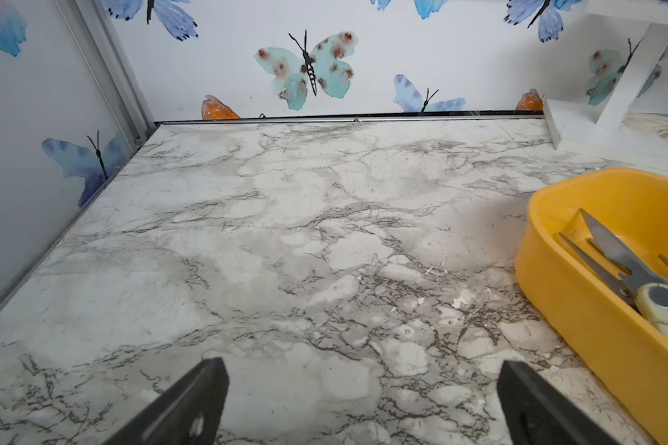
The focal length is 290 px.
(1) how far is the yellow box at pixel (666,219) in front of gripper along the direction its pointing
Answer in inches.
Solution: 6.2 in
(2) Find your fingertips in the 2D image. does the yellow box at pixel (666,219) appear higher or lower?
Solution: higher
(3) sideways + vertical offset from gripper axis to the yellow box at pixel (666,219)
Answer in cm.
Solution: 26.2 cm to the right / 3.2 cm down
